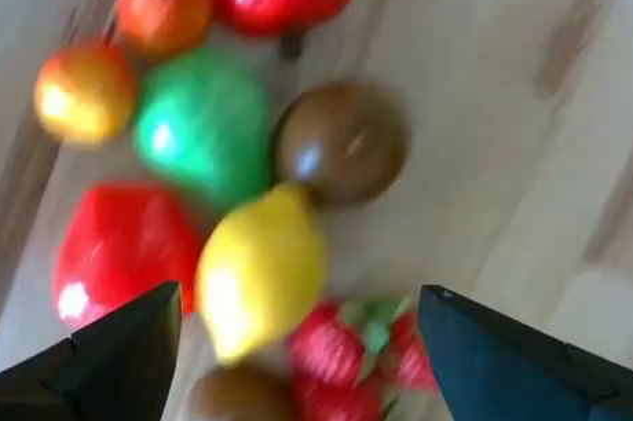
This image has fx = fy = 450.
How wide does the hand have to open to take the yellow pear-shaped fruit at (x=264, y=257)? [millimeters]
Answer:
Close to 49 mm.
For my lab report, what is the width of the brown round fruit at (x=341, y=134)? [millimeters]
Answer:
46 mm
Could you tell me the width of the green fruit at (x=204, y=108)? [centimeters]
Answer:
My estimate is 4.8 cm.
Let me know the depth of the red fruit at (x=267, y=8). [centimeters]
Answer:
It's 14.9 cm away.
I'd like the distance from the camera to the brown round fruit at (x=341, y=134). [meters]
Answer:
The camera is 0.150 m from the brown round fruit at (x=341, y=134).
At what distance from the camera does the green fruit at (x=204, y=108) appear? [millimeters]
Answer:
The depth is 150 mm.
